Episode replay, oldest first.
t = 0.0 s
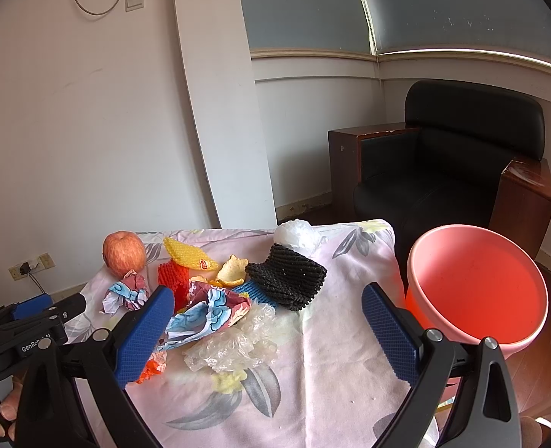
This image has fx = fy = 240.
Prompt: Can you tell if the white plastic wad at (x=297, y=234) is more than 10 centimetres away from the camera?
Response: yes

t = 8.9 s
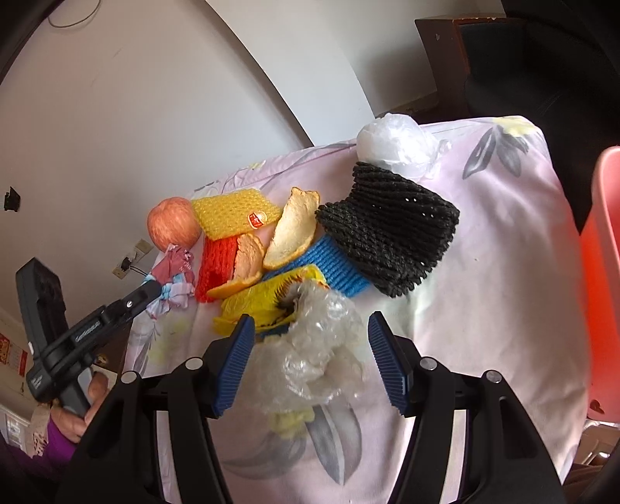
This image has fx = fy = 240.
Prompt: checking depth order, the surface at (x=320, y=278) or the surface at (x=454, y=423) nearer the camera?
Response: surface at (x=454, y=423)

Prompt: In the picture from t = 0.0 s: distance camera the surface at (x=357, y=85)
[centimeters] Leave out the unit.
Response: 126.3

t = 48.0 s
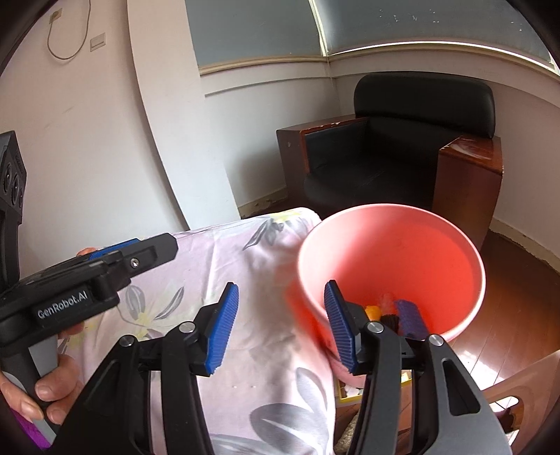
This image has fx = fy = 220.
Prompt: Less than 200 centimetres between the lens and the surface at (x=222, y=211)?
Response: yes

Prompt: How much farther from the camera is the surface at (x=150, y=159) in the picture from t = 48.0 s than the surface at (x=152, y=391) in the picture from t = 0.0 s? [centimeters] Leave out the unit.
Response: 69.8

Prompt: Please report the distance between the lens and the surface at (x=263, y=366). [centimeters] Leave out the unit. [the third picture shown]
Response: 17.5

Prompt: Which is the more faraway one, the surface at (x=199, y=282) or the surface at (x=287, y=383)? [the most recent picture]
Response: surface at (x=199, y=282)

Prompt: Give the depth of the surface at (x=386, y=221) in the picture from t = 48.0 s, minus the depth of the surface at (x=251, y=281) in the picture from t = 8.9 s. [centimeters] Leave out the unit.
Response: 11.5

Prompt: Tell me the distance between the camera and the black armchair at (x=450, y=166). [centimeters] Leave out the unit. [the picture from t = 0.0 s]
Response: 82.7

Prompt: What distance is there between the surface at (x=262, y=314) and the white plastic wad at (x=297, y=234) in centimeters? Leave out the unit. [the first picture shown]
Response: 12.7

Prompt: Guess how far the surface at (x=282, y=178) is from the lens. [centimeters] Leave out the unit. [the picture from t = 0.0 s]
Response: 134.7

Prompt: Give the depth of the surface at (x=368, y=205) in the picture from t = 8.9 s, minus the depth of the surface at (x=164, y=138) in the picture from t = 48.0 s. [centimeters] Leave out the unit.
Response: -61.4

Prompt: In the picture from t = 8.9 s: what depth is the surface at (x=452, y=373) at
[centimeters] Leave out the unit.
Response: 6.6

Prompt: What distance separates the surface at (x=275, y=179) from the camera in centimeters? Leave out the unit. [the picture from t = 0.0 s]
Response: 133.5

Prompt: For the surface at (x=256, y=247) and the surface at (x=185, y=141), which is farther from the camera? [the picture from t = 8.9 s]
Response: surface at (x=185, y=141)

